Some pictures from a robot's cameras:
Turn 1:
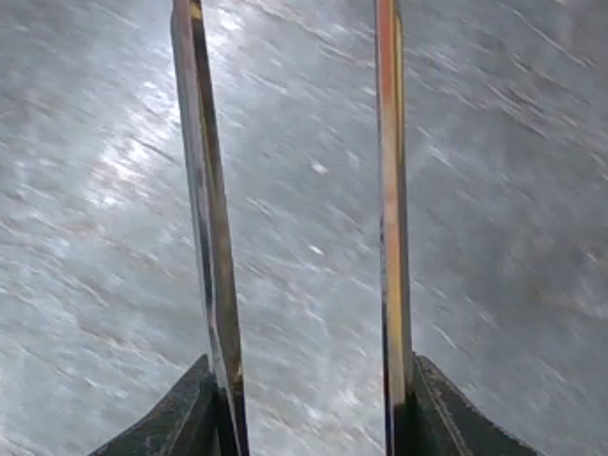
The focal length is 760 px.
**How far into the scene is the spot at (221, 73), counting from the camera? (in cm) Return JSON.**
{"answer_cm": 23.7}

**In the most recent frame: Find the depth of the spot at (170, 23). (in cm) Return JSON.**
{"answer_cm": 23.6}

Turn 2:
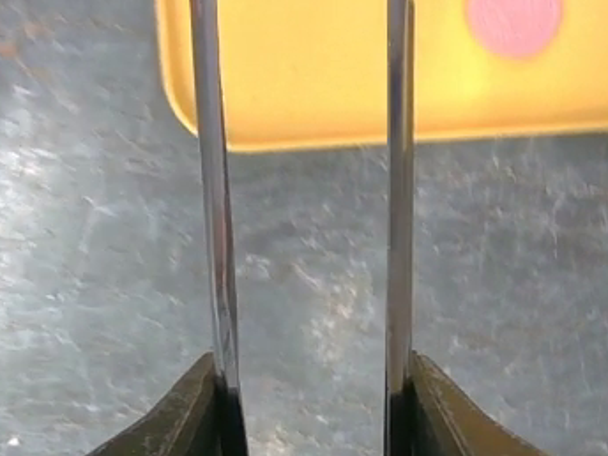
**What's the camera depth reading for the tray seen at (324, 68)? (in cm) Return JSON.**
{"answer_cm": 35.5}

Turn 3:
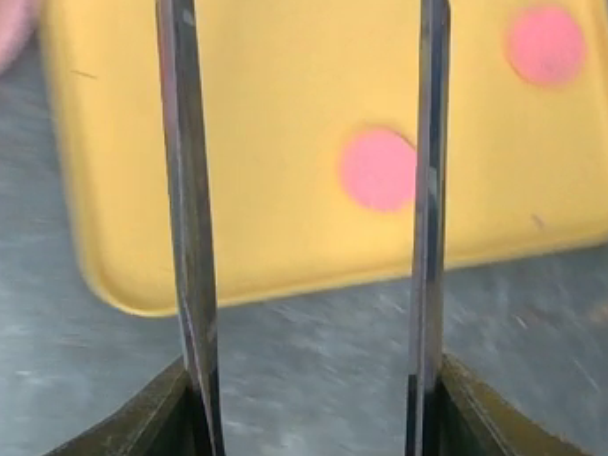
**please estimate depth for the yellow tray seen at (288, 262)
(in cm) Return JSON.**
{"answer_cm": 40.8}

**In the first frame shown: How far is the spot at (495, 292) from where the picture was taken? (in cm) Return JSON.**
{"answer_cm": 23.4}

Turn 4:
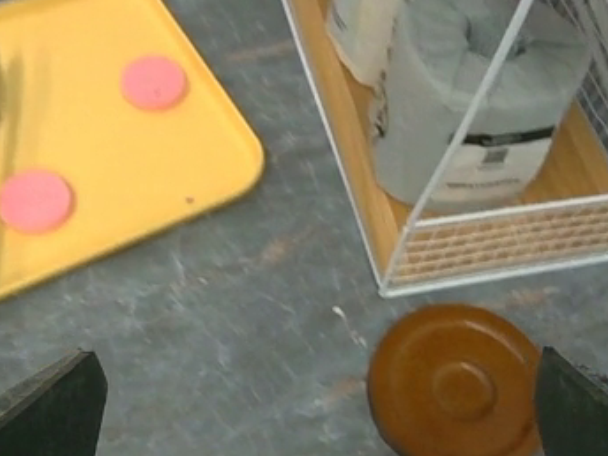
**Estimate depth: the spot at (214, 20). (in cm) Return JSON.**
{"answer_cm": 59.4}

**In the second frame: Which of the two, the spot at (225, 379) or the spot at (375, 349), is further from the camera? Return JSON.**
{"answer": "spot at (375, 349)"}

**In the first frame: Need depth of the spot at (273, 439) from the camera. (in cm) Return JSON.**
{"answer_cm": 26.0}

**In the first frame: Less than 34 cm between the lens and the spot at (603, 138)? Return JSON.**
{"answer": true}

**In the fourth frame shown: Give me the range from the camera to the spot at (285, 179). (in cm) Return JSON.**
{"answer_cm": 51.9}

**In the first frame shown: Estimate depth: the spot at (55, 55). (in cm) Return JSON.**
{"answer_cm": 24.6}

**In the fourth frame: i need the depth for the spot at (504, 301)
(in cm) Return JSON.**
{"answer_cm": 48.4}

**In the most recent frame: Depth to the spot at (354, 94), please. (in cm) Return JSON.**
{"answer_cm": 55.0}

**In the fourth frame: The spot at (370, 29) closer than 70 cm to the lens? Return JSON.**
{"answer": true}

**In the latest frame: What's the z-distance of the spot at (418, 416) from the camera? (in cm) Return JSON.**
{"answer_cm": 42.8}

